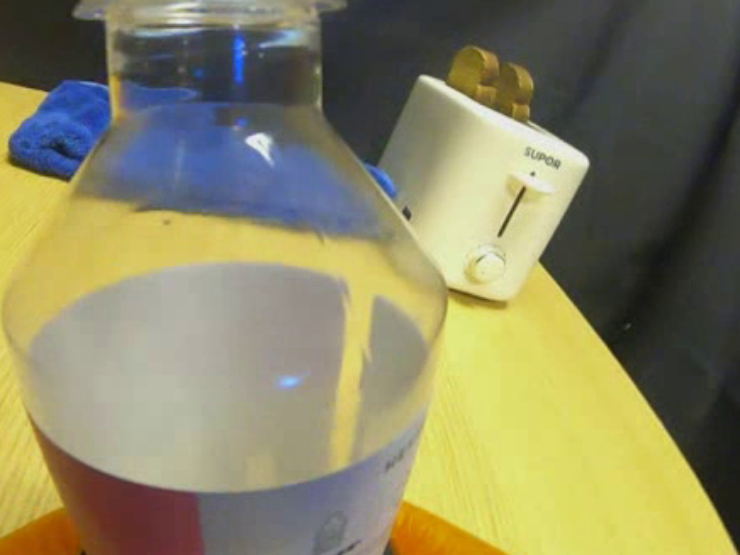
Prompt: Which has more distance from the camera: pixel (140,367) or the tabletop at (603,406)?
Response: the tabletop at (603,406)

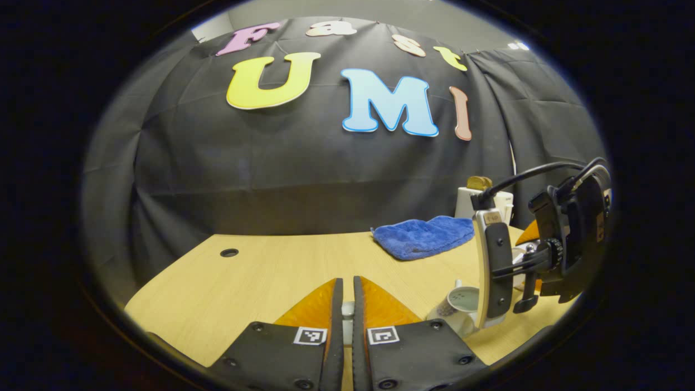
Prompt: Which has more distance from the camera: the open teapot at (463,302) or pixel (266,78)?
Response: pixel (266,78)

